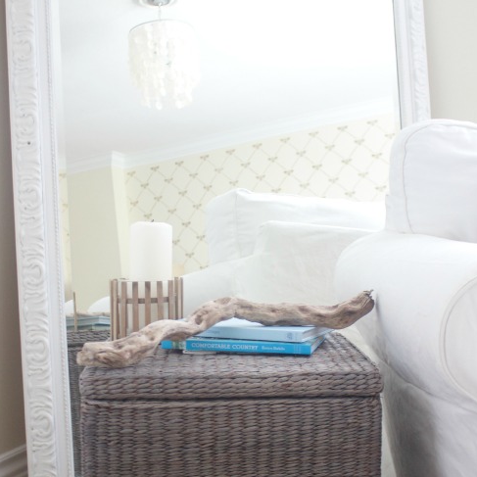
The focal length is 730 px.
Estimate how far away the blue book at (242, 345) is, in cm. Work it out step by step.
Endpoints: (161, 348), (320, 345)
True span ≈ 25.9 cm
Span in pixels = sqrt((320 - 161)^2 + (348 - 345)^2) = 159 px
Depth = focal length * true span / span in pixels = 730 * 25.9 / 159 = 118.9 cm
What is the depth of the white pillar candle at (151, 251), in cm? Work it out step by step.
Endpoints: (151, 221), (151, 281)
True span ≈ 12.0 cm
Span in pixels = 281 - 221 = 60 px
Depth = focal length * true span / span in pixels = 730 * 12.0 / 60 = 146.0 cm
